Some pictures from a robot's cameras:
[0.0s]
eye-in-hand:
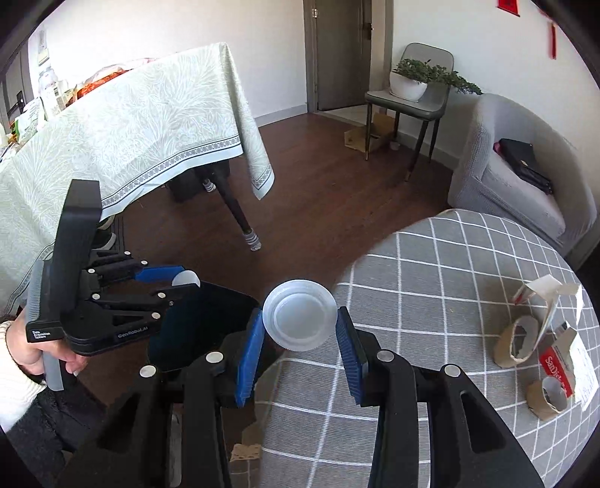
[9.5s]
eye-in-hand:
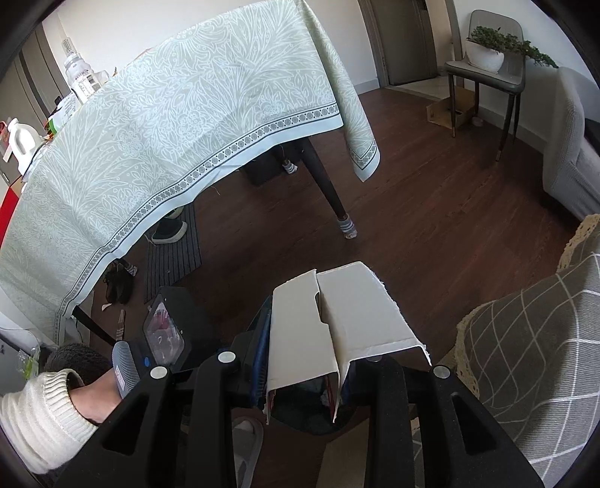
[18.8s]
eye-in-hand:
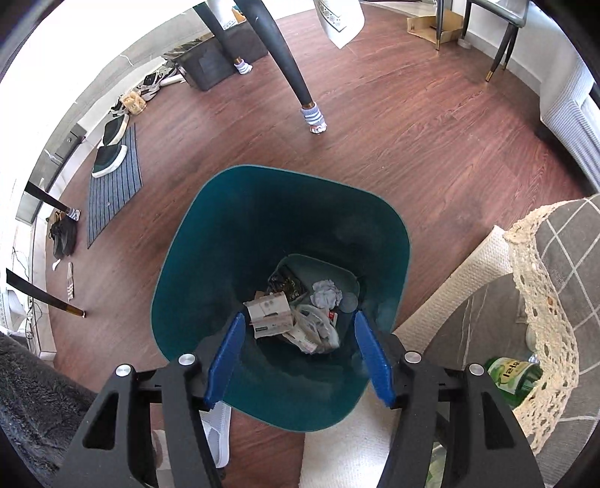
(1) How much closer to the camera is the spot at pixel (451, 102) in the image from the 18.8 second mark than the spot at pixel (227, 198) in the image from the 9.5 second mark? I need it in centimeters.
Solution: 64.2 cm
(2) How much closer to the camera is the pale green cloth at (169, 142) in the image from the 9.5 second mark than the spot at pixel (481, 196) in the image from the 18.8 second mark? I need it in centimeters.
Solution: 14.2 cm
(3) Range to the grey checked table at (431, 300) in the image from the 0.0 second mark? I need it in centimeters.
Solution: About 16.1 cm
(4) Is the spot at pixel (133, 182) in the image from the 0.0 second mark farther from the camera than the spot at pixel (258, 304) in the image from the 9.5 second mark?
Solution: No
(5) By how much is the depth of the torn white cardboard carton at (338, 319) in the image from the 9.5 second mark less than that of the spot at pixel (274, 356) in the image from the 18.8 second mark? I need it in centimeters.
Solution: 28.8 cm
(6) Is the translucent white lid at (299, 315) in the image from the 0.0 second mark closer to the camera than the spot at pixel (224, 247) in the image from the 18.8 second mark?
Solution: Yes
